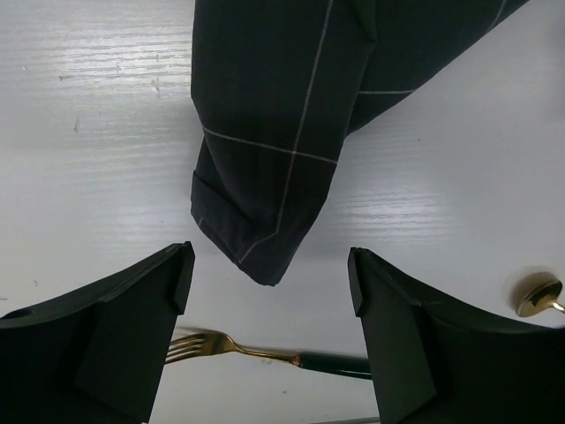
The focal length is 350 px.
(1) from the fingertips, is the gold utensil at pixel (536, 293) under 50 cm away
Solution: yes
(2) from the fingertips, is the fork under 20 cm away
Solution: yes
